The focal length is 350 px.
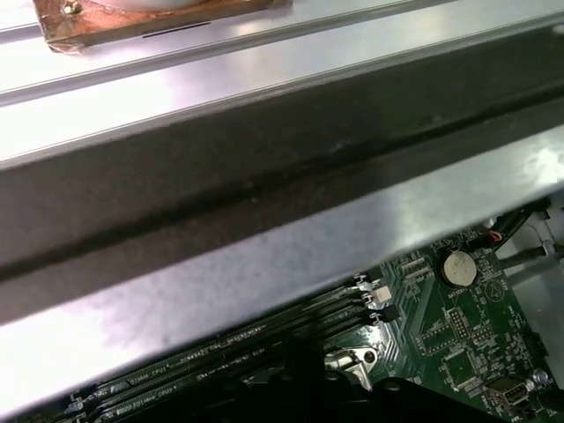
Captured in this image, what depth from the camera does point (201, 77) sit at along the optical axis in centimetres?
21.8

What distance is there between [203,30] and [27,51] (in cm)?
10.3

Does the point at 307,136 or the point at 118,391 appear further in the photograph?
the point at 118,391

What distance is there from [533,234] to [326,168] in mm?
256

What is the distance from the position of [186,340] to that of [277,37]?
0.243 metres

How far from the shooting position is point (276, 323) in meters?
0.174

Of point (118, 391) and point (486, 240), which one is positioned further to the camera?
point (486, 240)

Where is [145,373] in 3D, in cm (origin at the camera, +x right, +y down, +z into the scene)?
(-6.2, 7.2, 15.9)

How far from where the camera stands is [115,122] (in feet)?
0.662

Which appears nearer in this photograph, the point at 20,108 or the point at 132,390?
the point at 132,390

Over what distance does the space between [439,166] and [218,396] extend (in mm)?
72

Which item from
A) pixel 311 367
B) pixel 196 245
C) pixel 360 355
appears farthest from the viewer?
pixel 360 355

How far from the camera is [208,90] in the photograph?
21.6 centimetres

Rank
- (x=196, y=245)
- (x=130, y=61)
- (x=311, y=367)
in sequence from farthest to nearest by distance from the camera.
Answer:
(x=130, y=61)
(x=311, y=367)
(x=196, y=245)

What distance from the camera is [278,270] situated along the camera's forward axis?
0.100ft

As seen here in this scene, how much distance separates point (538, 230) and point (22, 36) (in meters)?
0.344

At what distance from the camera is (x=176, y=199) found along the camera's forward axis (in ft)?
0.098

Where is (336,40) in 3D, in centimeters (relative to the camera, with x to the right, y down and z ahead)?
(3.8, -12.1, 24.0)

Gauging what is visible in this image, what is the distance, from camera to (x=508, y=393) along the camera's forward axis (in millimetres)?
175

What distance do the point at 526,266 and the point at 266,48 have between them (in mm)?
221

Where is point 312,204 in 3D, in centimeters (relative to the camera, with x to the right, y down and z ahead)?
(0.3, -0.1, 3.2)

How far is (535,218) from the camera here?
23.2 centimetres

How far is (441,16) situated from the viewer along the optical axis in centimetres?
25.9
